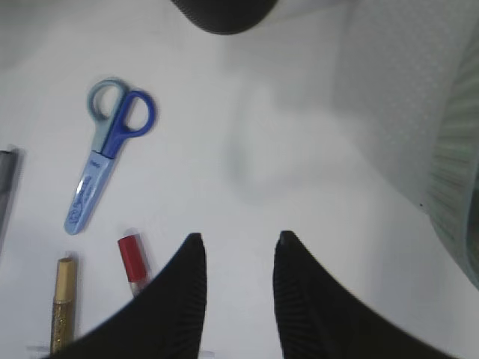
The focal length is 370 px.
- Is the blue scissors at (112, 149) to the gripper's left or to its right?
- Left, I think.
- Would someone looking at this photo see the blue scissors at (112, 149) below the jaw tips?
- No.
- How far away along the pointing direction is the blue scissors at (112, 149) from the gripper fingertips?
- 6.4 inches forward.
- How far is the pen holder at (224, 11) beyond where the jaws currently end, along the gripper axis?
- Roughly 5.7 inches.
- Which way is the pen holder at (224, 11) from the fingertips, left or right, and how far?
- Close to 0.2 inches to the left.
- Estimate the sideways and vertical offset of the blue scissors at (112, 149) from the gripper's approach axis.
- The gripper should go 3.6 inches to the left and 1.2 inches down.
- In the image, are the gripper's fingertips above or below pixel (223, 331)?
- In the image, the gripper's fingertips are above pixel (223, 331).
